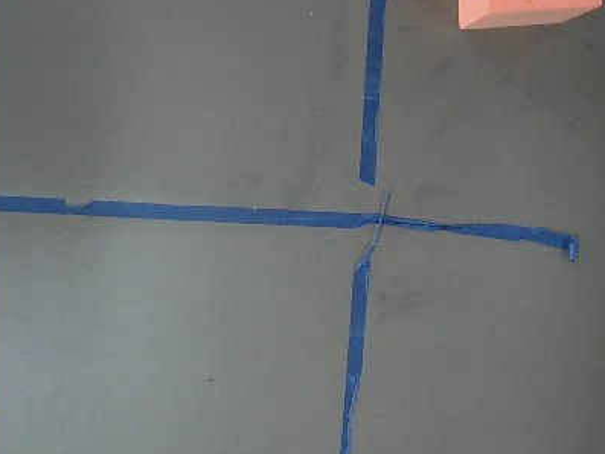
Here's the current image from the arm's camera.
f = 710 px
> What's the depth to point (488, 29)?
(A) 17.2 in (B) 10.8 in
(A) 17.2 in
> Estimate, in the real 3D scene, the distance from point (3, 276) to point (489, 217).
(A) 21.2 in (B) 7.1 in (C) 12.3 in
(C) 12.3 in
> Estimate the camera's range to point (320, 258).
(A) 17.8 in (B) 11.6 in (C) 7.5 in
(A) 17.8 in
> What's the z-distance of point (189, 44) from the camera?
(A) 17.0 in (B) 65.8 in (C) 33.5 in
(A) 17.0 in
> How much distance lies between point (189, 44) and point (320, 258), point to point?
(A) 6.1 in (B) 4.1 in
(A) 6.1 in
